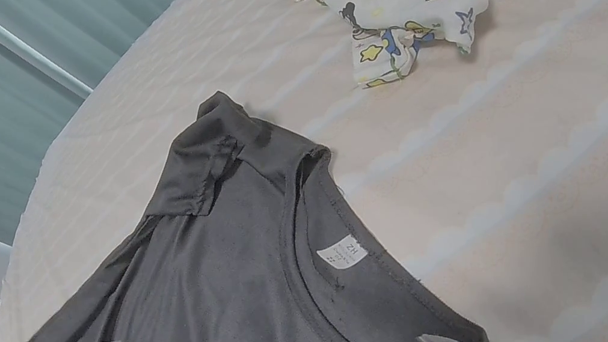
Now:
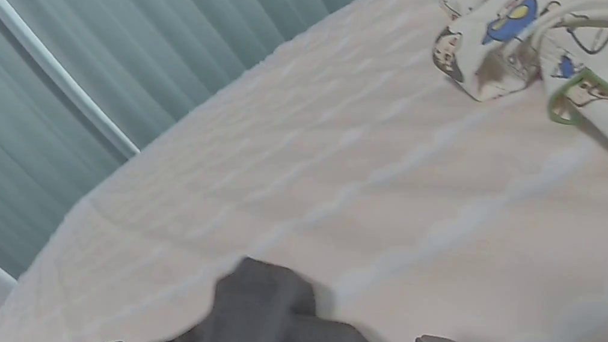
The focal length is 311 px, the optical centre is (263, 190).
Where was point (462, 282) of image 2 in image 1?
[269, 75]
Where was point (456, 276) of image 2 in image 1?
[267, 74]
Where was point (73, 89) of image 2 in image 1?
[22, 49]
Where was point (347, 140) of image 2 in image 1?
[235, 36]
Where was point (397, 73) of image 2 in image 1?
out of view
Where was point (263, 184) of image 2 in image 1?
[194, 70]
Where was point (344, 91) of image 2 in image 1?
[237, 8]
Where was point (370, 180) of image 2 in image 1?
[243, 51]
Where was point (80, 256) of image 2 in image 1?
[76, 167]
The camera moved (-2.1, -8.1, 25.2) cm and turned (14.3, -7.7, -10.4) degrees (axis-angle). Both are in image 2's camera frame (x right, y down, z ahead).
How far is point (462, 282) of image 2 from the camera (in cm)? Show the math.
Same point in image 1: (269, 75)
Lens distortion: too large to triangulate
Depth by eye ≈ 13.0 cm
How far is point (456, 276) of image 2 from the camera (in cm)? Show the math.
Same point in image 1: (267, 74)
Lens distortion: too large to triangulate
Depth by eye ≈ 13.4 cm
